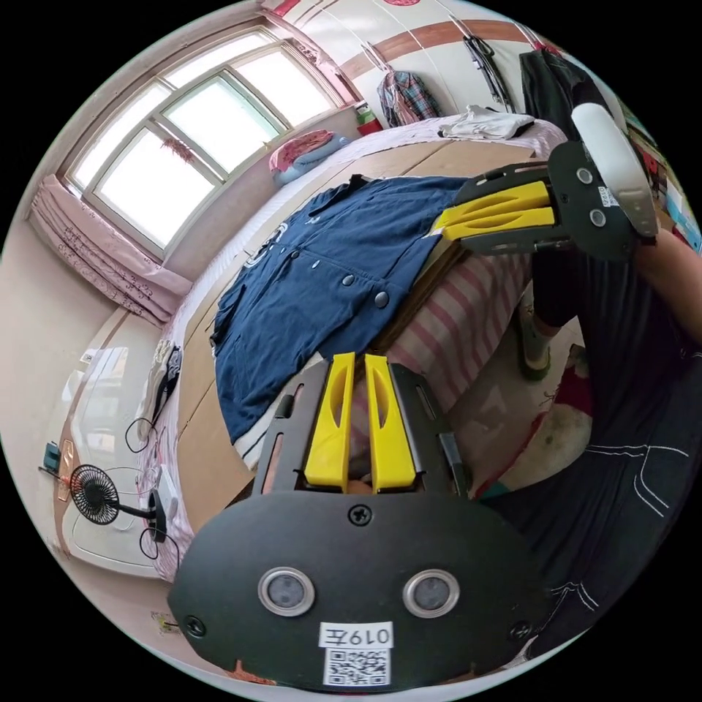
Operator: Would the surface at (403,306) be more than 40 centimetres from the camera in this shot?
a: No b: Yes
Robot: a
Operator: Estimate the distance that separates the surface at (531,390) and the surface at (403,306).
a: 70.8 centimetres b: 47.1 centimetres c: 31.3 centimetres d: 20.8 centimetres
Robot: a
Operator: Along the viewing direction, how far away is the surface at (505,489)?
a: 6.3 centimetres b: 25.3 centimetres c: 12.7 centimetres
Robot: b
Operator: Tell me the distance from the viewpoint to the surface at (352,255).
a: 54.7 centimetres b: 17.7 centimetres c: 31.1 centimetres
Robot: c
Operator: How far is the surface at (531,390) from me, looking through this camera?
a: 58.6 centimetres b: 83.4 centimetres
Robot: a
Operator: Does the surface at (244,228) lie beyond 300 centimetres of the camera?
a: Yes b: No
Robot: b
